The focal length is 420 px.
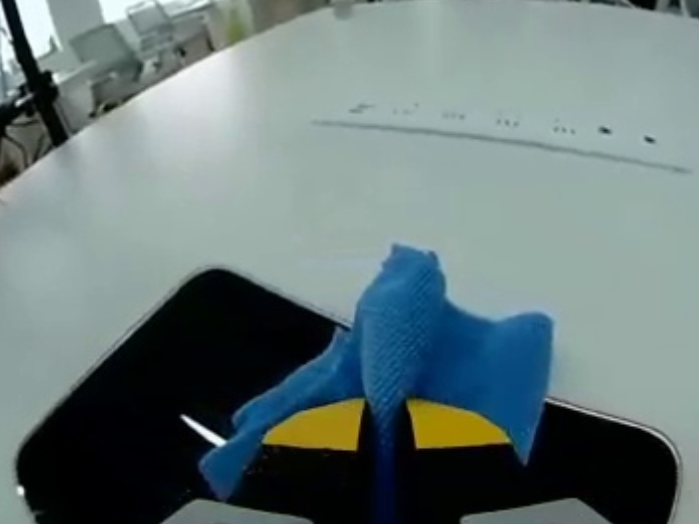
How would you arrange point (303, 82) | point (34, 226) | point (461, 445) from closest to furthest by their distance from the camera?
point (461, 445), point (34, 226), point (303, 82)

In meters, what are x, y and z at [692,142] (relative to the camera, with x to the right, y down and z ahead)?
(0.244, -0.077, 0.216)

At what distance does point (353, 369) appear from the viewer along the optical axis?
125 mm

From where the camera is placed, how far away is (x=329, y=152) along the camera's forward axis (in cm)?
29.7

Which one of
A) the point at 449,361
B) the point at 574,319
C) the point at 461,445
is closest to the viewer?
the point at 461,445

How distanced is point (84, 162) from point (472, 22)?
58.1 centimetres

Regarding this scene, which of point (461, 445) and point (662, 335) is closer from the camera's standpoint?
point (461, 445)

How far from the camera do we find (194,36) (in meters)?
3.319

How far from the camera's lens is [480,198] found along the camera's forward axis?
0.725 ft

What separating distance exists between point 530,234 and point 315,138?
19.2cm

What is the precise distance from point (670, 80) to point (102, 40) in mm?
3152

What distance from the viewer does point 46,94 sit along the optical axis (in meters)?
0.604

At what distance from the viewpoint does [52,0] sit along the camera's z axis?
283.0 cm

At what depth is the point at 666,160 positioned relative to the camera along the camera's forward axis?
0.207m

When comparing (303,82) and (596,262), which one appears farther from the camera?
(303,82)

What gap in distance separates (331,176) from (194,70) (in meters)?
0.547

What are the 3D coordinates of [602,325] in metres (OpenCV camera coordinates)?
(0.100, 0.028, 0.145)

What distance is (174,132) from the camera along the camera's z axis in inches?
16.32

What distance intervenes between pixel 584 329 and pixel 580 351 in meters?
0.011

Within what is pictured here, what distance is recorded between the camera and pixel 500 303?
0.547ft

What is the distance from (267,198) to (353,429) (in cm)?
19.7

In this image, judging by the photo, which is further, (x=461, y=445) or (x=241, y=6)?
(x=241, y=6)

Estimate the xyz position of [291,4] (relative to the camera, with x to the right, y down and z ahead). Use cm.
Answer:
(-55.0, -232.9, 329.3)
